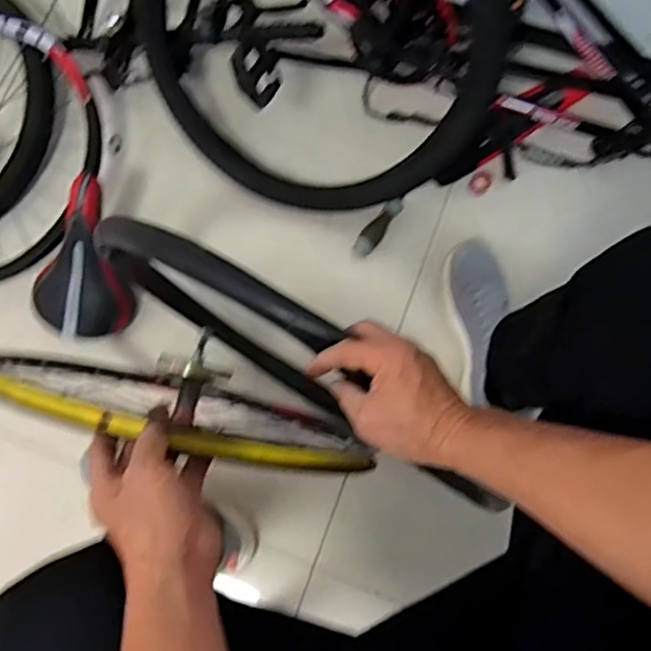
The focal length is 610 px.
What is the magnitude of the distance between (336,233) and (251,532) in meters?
0.484

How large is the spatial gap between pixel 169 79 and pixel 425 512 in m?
0.758

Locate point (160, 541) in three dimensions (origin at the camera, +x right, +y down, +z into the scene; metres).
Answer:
(-0.110, 0.143, 0.409)

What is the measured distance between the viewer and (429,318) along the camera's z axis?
3.189 ft

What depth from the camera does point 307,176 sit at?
44.17 inches

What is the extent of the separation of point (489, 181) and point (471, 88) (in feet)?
0.683

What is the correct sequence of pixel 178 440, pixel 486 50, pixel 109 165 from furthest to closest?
1. pixel 109 165
2. pixel 486 50
3. pixel 178 440

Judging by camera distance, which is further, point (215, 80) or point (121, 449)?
point (215, 80)

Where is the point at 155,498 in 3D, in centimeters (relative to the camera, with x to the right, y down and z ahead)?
(-11.8, 12.0, 42.5)

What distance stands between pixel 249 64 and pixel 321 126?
230 millimetres

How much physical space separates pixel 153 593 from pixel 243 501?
53.4 cm

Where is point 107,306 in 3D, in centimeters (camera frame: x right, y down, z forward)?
(-34.0, -2.9, 94.1)

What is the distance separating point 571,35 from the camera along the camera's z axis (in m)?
0.746

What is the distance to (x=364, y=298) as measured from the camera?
1.033 meters

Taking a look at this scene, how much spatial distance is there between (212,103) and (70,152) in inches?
9.76

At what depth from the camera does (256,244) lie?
1.053 m

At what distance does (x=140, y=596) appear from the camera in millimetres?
393

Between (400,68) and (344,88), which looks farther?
(344,88)

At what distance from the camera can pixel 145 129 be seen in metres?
1.023

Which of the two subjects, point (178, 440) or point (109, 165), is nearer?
point (178, 440)

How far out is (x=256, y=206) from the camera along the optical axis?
103.0 cm

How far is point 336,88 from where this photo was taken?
100.8cm

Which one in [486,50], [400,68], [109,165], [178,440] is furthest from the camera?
[109,165]
